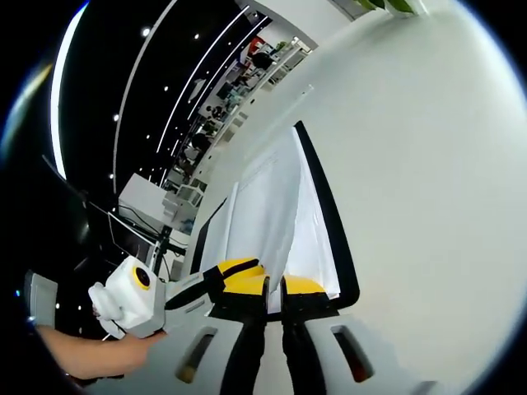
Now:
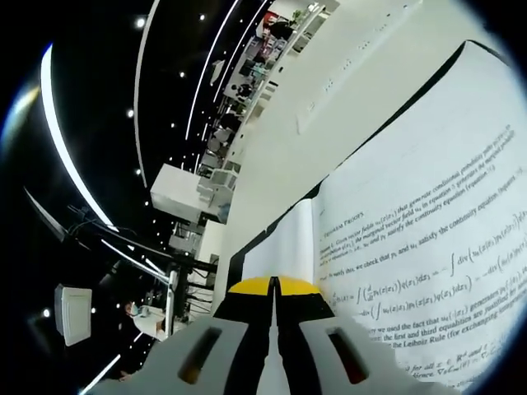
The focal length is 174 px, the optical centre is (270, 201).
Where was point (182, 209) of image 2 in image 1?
[146, 220]
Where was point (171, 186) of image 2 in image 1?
[138, 196]
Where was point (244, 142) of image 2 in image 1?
[211, 163]
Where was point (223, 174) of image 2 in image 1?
[189, 190]
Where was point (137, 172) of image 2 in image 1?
[110, 177]
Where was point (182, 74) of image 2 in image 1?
[166, 88]
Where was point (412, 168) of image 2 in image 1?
[260, 166]
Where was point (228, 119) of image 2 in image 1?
[199, 139]
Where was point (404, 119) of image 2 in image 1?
[265, 155]
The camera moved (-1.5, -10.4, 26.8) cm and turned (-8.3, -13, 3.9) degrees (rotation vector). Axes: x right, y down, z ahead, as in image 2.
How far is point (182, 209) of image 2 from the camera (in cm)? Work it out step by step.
In image 1: (146, 220)
Lens distortion: too large to triangulate
Estimated depth ~ 402.1 cm
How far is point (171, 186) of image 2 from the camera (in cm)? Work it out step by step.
In image 1: (138, 196)
Lens distortion: too large to triangulate
Estimated depth ~ 391.9 cm
